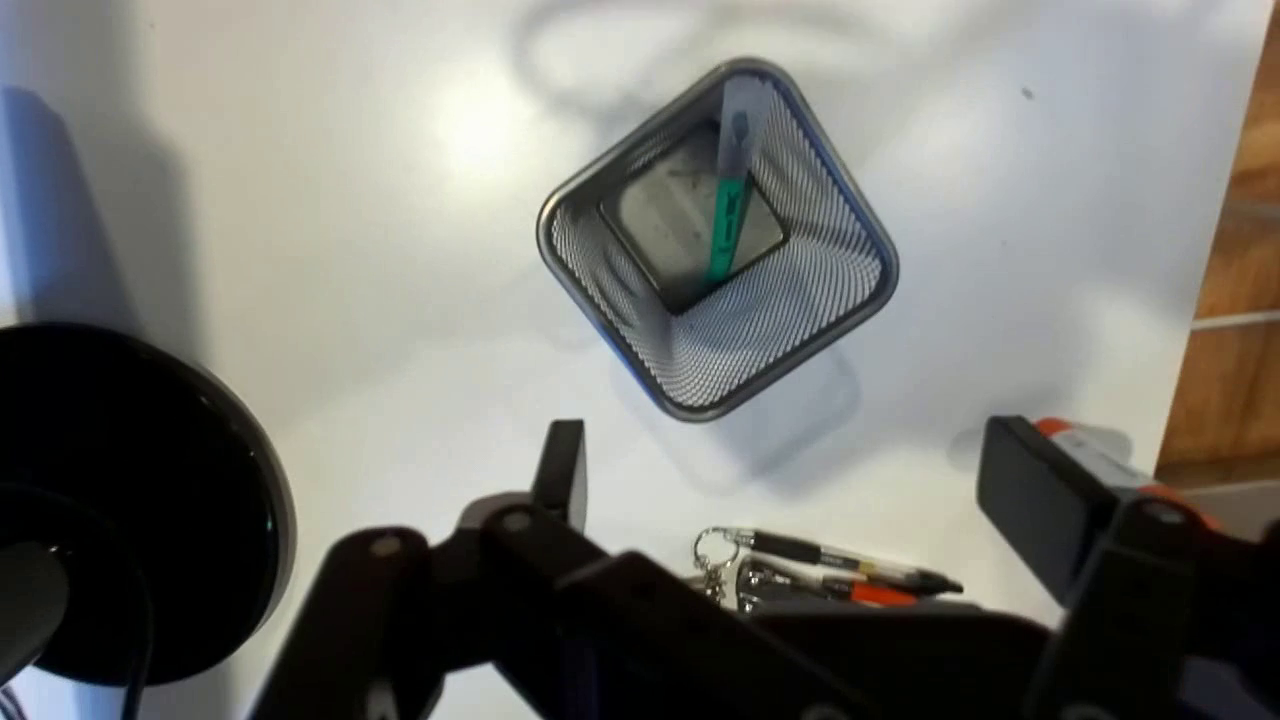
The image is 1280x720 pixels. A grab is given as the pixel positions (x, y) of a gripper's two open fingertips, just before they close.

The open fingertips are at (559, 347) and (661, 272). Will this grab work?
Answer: Yes

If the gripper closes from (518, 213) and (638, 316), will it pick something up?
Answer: No

